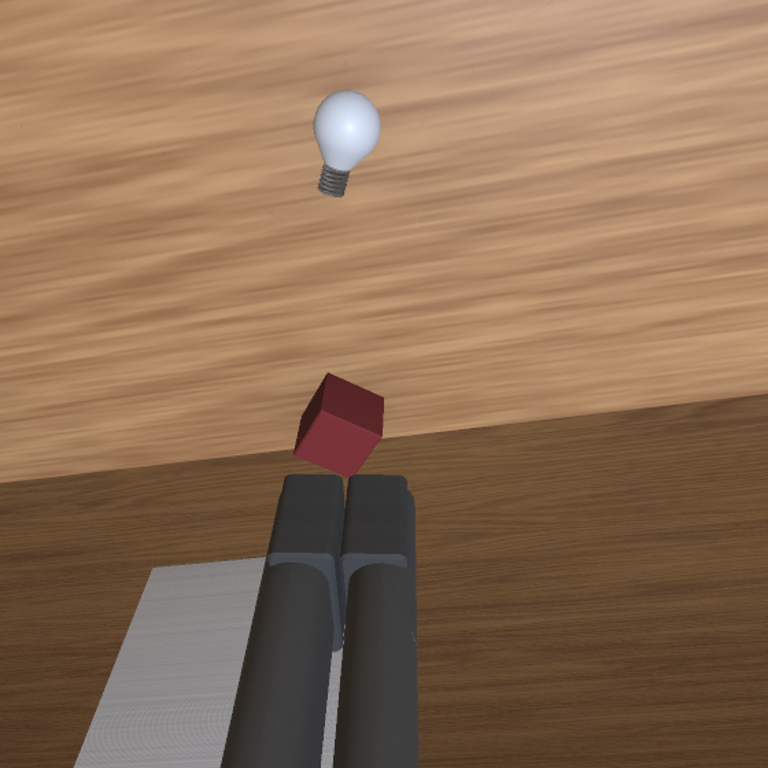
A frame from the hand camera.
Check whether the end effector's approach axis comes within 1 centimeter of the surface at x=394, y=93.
No.

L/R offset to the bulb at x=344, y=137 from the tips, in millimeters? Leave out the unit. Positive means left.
+17

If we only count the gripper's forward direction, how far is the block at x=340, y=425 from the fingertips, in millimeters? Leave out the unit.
206

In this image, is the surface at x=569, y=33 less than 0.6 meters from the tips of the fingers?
Yes.

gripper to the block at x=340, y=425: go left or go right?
left

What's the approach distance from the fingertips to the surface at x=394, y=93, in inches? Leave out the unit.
9.8

